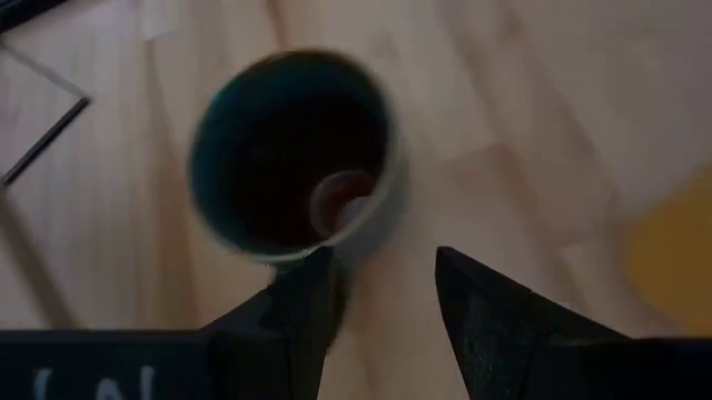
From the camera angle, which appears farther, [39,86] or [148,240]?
[39,86]

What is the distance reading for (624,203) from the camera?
0.707 ft

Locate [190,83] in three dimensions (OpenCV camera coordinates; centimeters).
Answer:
(-15.4, -11.0, 32.9)

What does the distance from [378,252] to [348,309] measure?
1.65 inches

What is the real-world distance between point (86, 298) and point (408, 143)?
282 millimetres

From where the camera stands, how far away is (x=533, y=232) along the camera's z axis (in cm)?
22.3

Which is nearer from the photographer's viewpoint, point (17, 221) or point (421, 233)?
point (421, 233)

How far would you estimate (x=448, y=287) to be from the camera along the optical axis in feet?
0.314

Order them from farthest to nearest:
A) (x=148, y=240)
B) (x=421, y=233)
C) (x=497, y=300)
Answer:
(x=148, y=240) → (x=421, y=233) → (x=497, y=300)

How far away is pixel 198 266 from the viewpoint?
272 mm

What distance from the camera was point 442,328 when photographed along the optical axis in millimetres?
219

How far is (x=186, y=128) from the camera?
0.314m

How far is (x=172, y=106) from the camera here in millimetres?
326

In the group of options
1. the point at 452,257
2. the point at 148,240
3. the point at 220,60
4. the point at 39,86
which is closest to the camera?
the point at 452,257

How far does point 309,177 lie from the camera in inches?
9.77

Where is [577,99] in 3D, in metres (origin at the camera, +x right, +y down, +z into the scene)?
(0.147, -0.070, 0.240)

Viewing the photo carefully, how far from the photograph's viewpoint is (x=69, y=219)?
0.315m

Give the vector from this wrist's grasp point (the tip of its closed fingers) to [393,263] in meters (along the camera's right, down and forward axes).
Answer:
(0.013, 0.021, 0.128)

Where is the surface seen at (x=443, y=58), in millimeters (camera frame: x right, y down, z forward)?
(65, -111, 273)

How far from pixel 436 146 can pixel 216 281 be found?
0.188 m

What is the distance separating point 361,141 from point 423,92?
0.254 ft

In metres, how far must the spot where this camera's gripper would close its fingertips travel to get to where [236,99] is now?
0.120

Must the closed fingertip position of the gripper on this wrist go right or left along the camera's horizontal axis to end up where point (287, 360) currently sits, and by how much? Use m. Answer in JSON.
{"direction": "left", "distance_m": 0.022}

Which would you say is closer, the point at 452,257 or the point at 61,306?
the point at 452,257

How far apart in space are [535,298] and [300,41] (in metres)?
0.300

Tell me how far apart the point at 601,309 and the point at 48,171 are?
46.2 centimetres

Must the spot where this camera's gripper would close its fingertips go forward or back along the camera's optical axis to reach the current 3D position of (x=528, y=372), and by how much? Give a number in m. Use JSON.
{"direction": "back", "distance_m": 0.048}
